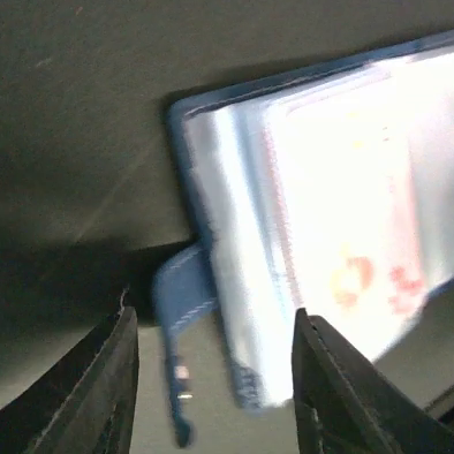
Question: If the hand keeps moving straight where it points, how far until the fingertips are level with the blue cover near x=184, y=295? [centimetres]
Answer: around 2.7 cm

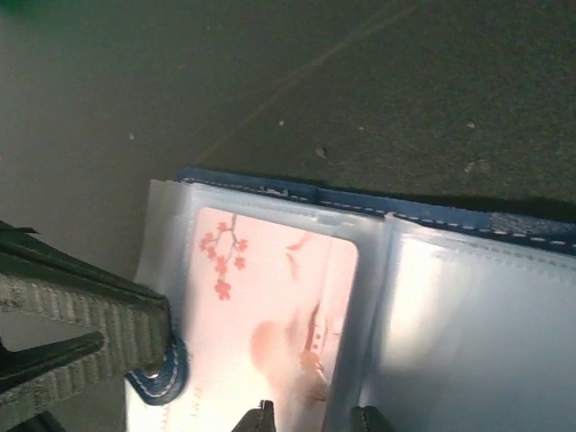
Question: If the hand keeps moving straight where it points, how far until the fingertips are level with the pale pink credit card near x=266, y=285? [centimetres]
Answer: around 2.4 cm

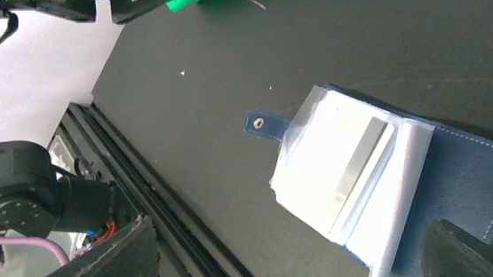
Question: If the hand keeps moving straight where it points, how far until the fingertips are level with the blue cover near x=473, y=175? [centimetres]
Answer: around 8.7 cm

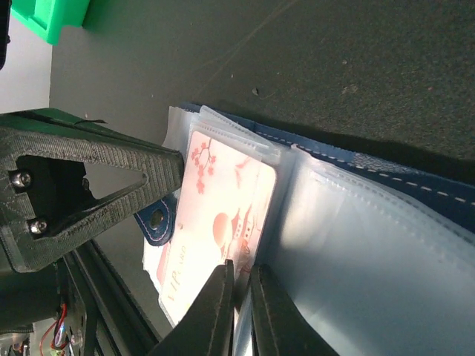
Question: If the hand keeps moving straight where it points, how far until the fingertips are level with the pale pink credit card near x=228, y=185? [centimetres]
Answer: around 2.0 cm

